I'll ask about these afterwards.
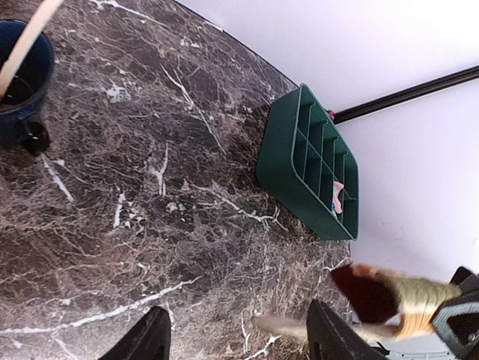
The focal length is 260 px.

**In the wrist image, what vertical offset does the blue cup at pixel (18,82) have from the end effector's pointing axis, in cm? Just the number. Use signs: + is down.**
-10.0

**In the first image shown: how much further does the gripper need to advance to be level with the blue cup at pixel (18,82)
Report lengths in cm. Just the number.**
14.9

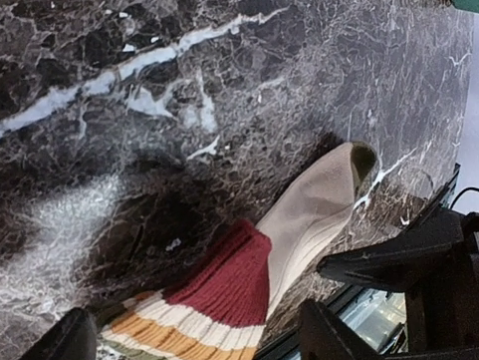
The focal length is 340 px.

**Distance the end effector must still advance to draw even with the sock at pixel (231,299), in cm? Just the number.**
3.0

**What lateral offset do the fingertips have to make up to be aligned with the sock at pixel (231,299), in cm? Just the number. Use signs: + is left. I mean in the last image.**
-1.5

